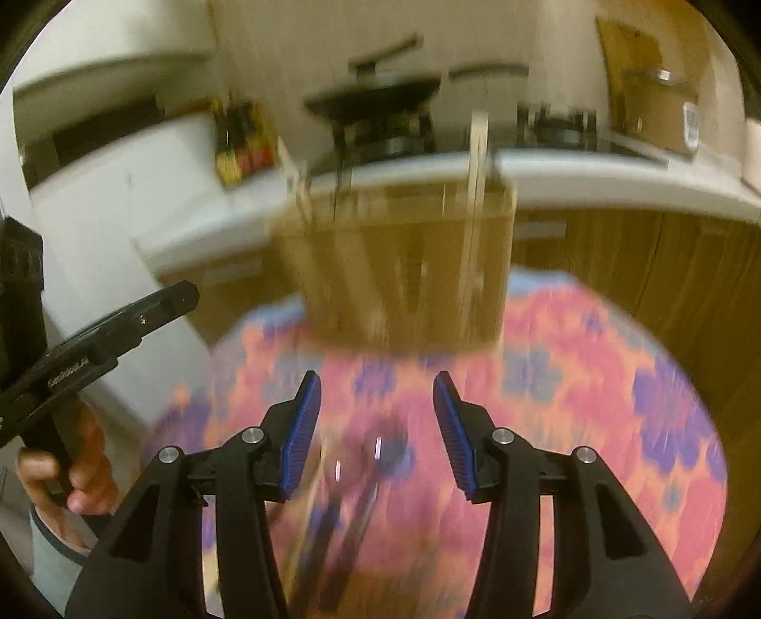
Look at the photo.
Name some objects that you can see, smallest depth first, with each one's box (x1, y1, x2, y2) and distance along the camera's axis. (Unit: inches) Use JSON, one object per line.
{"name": "metal spoon", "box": [289, 446, 366, 619], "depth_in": 7.9}
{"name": "wooden box", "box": [272, 179, 516, 352], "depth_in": 8.2}
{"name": "metal spoon", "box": [318, 420, 407, 612], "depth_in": 8.2}
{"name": "black frying pan", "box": [305, 35, 441, 125], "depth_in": 16.6}
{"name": "gas stove", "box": [311, 104, 660, 176], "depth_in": 19.3}

